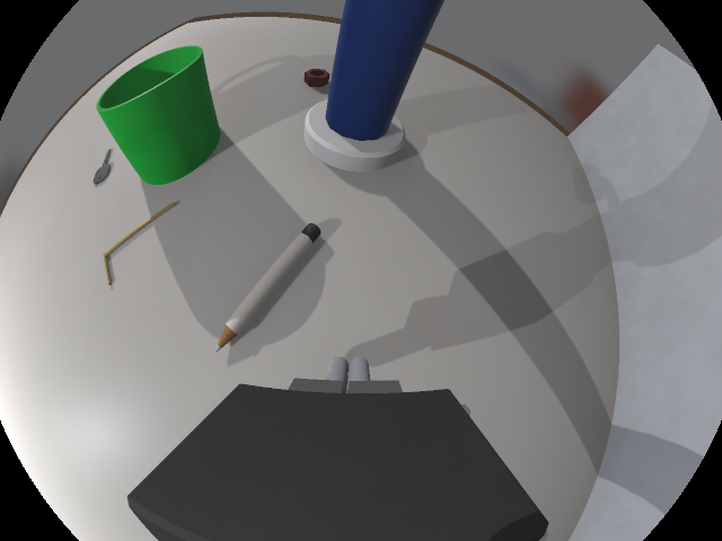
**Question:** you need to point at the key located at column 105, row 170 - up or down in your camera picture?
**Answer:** Up.

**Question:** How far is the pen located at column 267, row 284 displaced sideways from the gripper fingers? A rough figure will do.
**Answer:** Left: 2 inches.

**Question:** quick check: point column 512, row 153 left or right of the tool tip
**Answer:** Right.

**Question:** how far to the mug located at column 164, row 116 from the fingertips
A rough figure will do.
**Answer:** 8 inches.

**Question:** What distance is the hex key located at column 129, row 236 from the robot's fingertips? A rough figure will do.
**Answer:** 8 inches.

